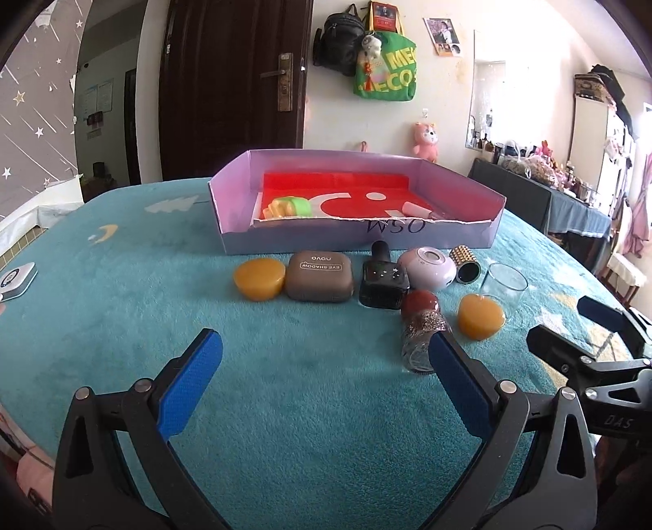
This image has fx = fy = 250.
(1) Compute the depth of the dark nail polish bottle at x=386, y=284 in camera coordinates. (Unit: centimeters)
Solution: 16.3
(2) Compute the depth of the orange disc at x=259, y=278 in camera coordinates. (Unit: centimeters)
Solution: 16.7
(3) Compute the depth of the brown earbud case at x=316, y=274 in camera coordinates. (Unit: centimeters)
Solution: 17.1
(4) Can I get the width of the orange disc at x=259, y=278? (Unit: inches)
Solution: 1.4
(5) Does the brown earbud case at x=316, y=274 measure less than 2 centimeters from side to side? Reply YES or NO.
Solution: NO
